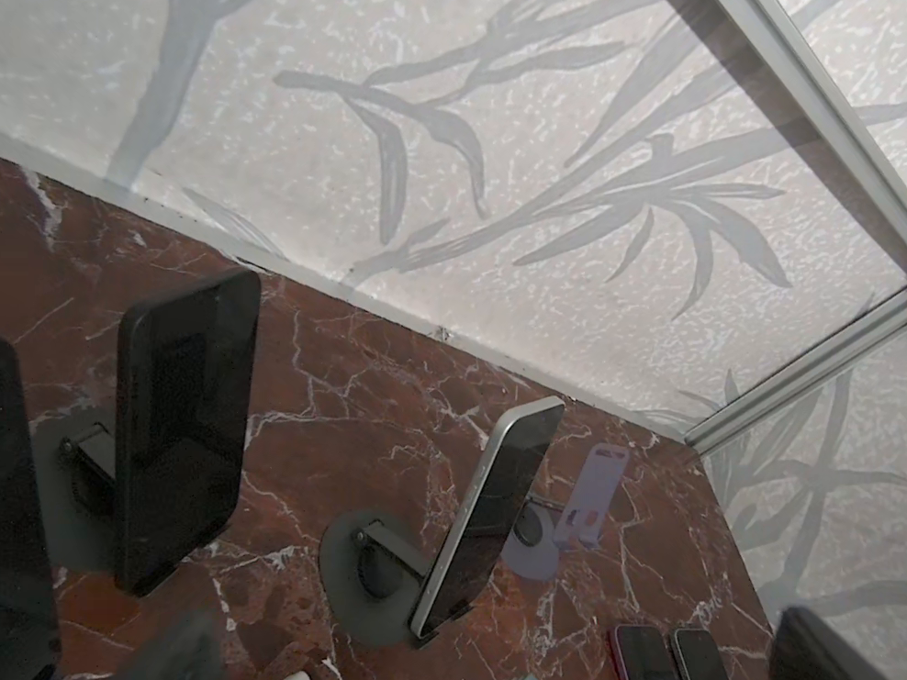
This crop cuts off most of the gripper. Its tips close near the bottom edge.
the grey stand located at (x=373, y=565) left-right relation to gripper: left
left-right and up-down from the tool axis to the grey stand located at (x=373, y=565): left 7.8 cm, then down 24.9 cm
